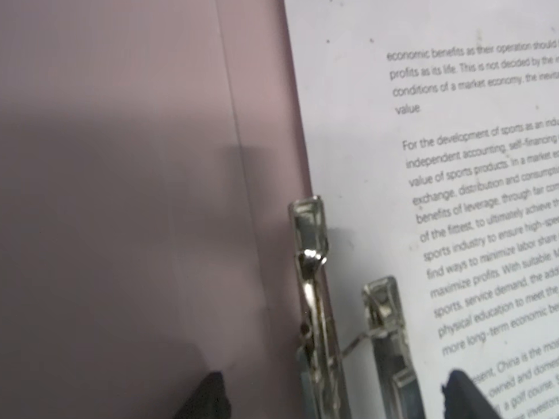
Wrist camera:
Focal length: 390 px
**As the gripper's camera sees it, which way, up or down, to aim at the metal clip seen at (313, 283)?**
Up

**how far ahead of the gripper tips is the metal clip seen at (313, 283) along its axis**
About 1.8 centimetres

**Need the left-right offset of the metal clip seen at (313, 283) wrt the fingertips.**
0.4 centimetres left

